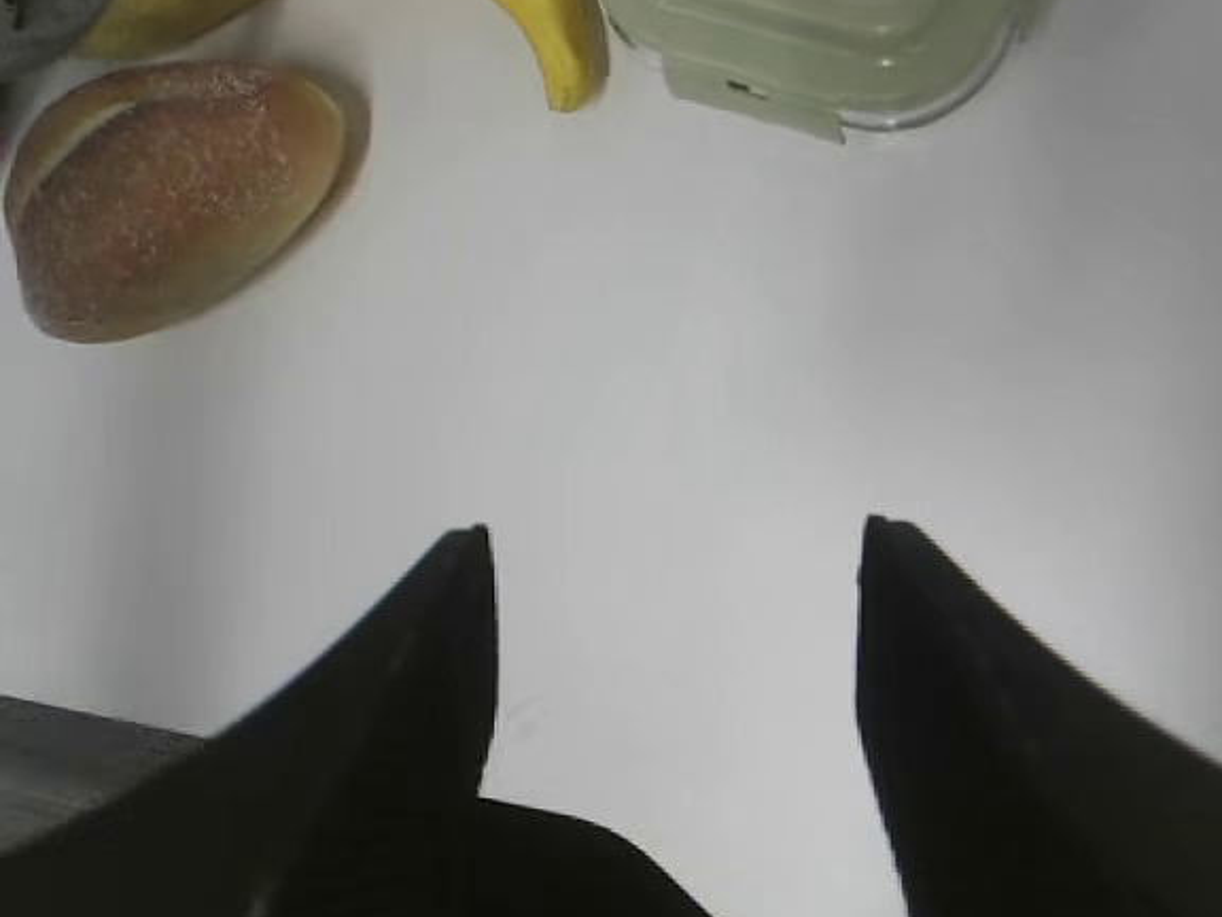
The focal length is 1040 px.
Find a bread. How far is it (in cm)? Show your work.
Position in the image: (170, 192)
Opposite edges: (152, 66), (206, 309)
Span in pixels = √((206 − 152)² + (309 − 66)²) = 249 px
Physical span ≈ 7.2 cm
Depth = focal length × physical span / span in pixels = 1040 × 7.2 / 249 = 30.1 cm
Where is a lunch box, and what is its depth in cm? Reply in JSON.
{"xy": [839, 1], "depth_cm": 23.2}
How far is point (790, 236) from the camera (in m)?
0.294
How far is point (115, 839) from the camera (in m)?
0.064
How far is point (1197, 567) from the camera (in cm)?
25.9
